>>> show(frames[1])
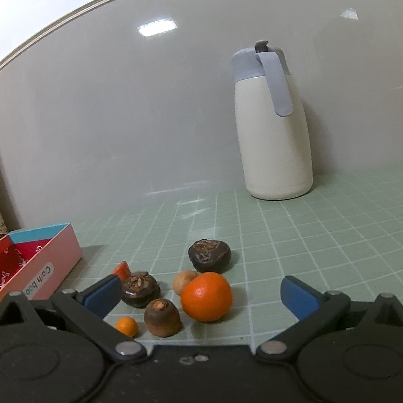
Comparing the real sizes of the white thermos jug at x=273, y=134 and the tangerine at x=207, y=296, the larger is the white thermos jug.
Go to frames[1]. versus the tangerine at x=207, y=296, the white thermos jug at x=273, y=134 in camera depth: farther
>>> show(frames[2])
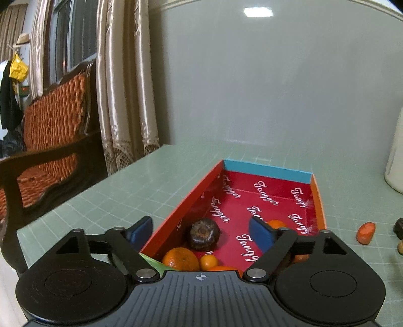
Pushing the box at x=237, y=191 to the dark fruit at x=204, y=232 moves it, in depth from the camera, closer
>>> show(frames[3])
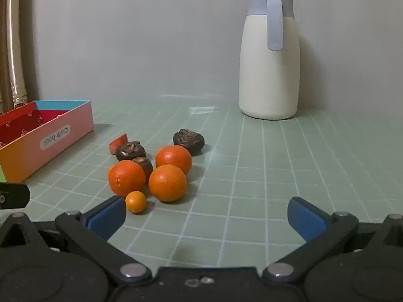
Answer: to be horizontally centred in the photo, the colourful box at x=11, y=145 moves right.
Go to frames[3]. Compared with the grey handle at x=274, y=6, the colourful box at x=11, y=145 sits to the left in the photo.
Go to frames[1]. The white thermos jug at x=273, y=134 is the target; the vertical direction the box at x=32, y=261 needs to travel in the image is up.
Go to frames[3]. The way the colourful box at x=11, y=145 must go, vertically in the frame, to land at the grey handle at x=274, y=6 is up.
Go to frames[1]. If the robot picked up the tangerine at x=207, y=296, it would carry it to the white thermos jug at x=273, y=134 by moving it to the right in the frame.
